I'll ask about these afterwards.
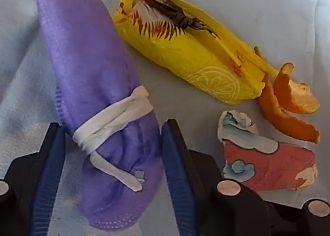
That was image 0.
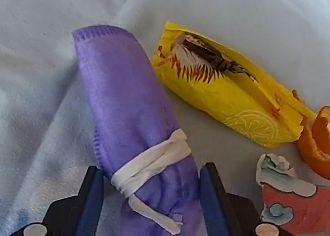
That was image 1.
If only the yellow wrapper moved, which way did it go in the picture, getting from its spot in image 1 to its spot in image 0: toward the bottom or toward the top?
toward the top
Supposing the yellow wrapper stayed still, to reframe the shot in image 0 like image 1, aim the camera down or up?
up
